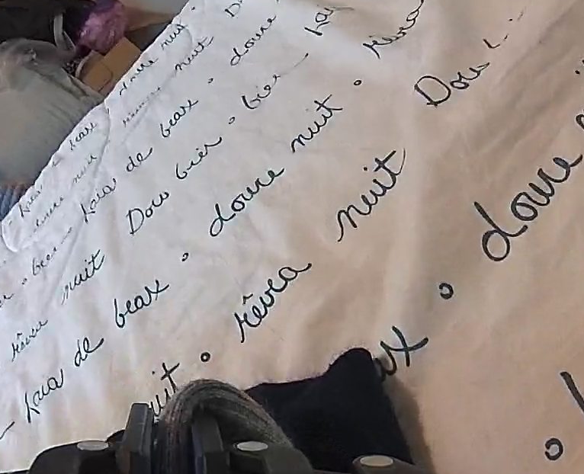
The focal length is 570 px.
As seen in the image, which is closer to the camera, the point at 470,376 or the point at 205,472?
the point at 205,472

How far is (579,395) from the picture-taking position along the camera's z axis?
13.8 cm

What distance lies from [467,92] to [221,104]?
182 millimetres

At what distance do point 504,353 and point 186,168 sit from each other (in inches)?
9.15

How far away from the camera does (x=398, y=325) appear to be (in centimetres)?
18.9

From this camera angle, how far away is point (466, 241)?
0.622 ft

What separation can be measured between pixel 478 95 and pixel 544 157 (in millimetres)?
43

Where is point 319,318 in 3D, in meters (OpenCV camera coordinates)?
(0.010, 0.030, 0.211)

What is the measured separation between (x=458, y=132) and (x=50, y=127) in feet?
5.482

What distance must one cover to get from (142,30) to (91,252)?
1.758 meters

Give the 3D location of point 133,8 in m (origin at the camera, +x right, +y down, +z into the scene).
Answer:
(-0.594, -0.930, 2.112)

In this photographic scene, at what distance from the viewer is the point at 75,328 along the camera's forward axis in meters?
0.315

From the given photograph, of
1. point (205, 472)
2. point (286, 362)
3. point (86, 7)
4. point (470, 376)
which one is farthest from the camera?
point (86, 7)

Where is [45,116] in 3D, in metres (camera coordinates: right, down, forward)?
(-0.750, -0.390, 1.643)

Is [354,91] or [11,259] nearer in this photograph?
[354,91]

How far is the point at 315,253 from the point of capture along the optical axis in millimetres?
233

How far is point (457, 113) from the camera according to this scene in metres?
0.220

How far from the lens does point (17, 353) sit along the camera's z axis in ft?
1.141

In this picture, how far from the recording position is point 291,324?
218 mm

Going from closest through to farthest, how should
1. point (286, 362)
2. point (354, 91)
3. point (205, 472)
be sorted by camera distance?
point (205, 472), point (286, 362), point (354, 91)

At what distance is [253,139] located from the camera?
31.2 cm

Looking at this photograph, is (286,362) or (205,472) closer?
(205,472)

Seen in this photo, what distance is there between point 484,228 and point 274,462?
12.6 centimetres
